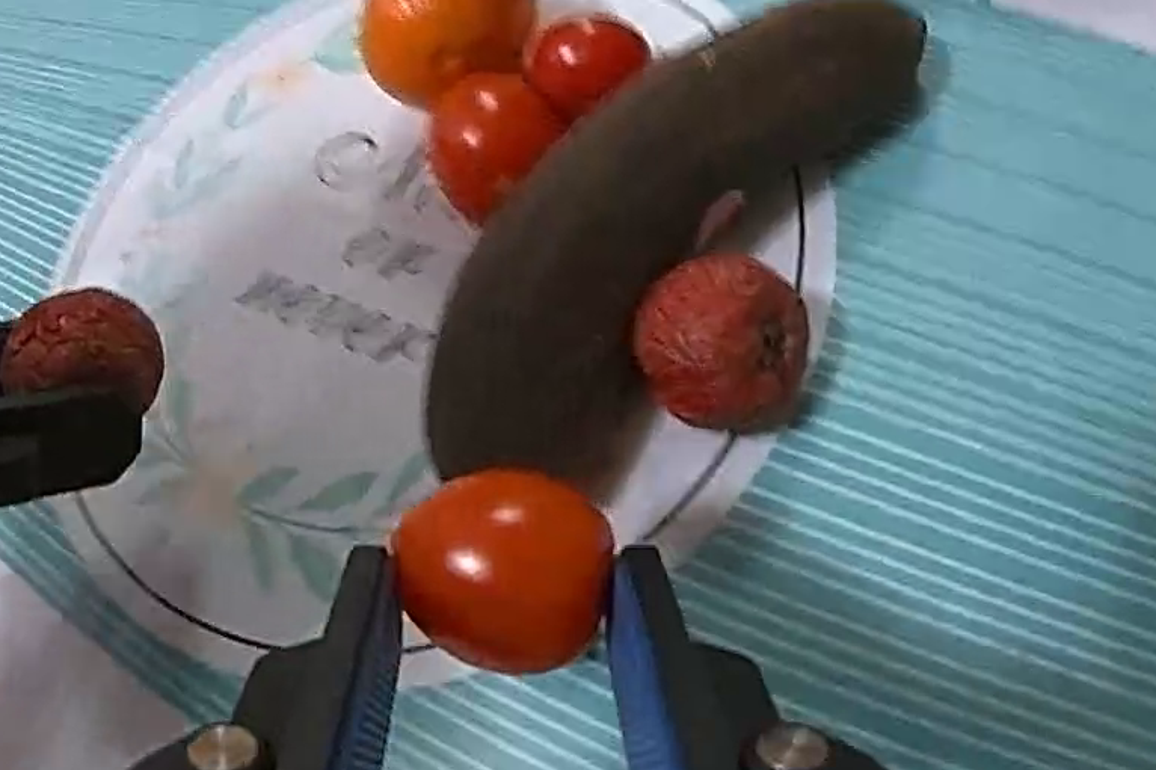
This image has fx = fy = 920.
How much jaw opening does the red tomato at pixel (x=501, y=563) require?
2.8 cm
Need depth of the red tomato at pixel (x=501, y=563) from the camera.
10.9 cm
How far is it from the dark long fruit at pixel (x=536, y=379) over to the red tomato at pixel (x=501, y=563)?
5.1 cm
